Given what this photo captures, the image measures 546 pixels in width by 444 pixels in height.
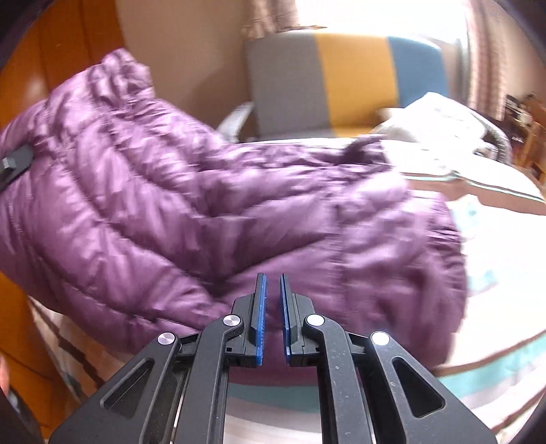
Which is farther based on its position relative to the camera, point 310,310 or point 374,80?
point 374,80

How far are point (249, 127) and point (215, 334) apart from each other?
1055mm

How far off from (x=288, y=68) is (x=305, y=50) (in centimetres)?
13.3

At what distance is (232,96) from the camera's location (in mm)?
1151

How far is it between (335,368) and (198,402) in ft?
0.142

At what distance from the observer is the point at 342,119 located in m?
0.877

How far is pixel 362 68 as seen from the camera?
70.7 cm

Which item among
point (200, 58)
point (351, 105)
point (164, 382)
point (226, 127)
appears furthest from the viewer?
point (200, 58)

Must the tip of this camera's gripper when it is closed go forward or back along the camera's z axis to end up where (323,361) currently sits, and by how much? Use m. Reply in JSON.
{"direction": "back", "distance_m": 0.070}

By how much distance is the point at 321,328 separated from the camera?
2.84 inches

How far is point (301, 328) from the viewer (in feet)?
0.257

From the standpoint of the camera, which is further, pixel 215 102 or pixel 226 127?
pixel 215 102

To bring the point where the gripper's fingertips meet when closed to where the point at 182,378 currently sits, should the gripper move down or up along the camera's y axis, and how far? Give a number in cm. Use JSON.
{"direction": "down", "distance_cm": 2.1}

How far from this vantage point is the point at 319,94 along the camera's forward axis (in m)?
0.824

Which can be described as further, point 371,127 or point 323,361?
point 371,127

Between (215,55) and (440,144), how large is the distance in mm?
1291

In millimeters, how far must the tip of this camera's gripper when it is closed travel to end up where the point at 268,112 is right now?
989

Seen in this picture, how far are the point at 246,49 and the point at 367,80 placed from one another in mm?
605

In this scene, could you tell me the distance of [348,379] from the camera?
1.99 inches

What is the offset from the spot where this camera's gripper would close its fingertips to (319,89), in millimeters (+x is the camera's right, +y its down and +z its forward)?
(225, -687, 682)

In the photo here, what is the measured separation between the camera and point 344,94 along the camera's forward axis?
2.630ft

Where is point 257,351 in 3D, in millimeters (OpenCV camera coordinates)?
(-5, 47, 71)

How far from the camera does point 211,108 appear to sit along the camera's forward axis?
1224 millimetres

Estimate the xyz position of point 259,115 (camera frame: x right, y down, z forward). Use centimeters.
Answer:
(-5.6, -55.5, 92.8)

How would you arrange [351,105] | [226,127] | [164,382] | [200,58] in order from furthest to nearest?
[200,58], [351,105], [226,127], [164,382]

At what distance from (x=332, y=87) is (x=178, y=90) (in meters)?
1.045

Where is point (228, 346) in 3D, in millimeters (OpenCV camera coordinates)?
(-16, 45, 70)
